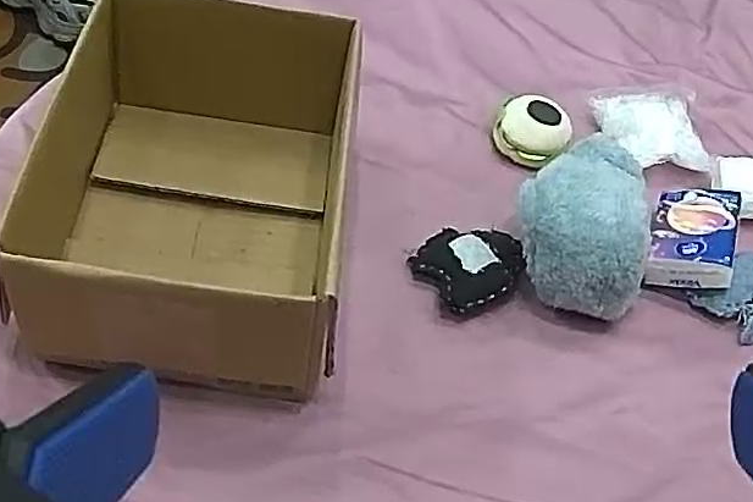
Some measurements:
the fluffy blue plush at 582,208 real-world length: 9.9 cm
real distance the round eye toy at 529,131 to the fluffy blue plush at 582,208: 11.8 cm
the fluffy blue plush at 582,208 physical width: 7.0 cm
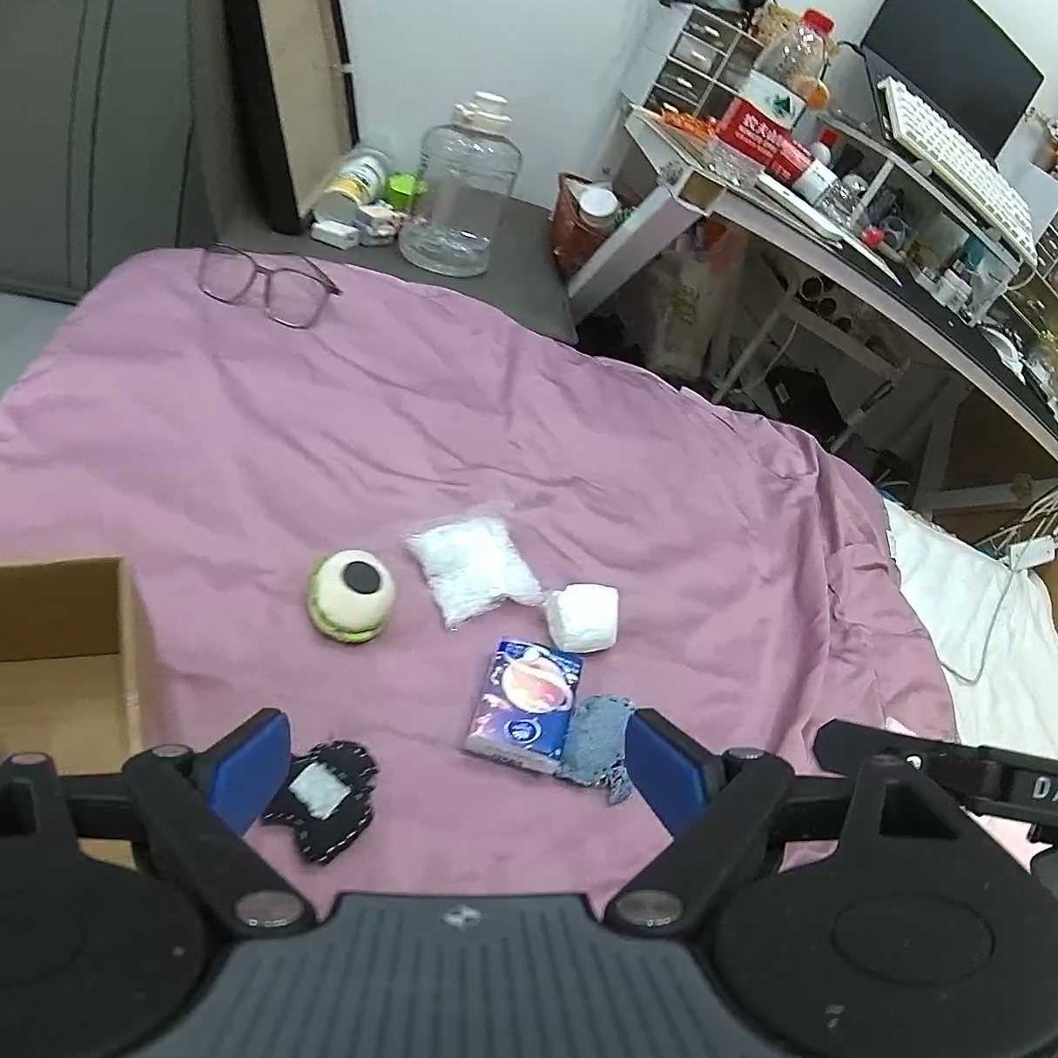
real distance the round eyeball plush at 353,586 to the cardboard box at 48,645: 18.3 cm
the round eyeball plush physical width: 5.1 cm
